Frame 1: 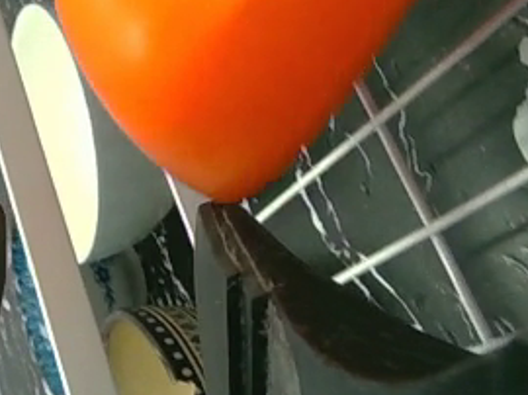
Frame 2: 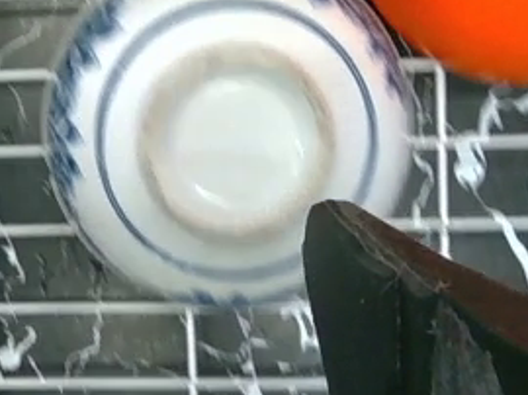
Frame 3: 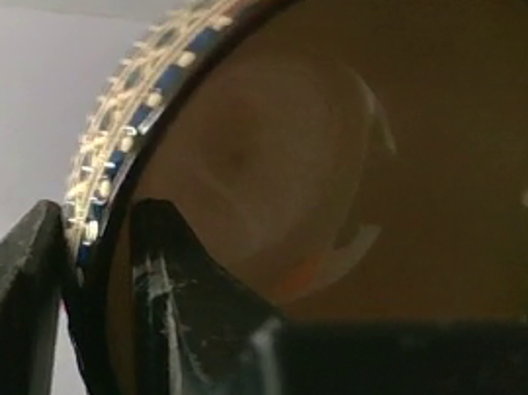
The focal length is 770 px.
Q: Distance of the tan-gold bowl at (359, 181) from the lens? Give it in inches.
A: 6.9
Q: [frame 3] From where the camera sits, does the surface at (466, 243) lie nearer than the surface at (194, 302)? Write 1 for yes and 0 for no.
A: 0
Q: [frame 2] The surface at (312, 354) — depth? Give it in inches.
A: 12.3
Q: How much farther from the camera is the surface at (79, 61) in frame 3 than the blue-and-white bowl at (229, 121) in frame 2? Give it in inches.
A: 32.1
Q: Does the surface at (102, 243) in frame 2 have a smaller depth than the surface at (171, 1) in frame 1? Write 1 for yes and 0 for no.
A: 0
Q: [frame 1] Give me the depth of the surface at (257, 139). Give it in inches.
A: 4.8
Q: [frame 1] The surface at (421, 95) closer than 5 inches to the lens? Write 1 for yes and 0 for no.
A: 0
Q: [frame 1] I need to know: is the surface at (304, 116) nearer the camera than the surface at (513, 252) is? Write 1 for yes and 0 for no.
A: 1
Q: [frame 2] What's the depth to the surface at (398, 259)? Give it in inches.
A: 4.5
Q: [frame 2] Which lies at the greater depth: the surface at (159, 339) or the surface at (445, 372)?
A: surface at (159, 339)
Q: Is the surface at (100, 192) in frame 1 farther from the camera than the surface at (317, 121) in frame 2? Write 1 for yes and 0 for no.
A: 1
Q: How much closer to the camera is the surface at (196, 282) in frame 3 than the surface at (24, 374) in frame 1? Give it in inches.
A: 27.2
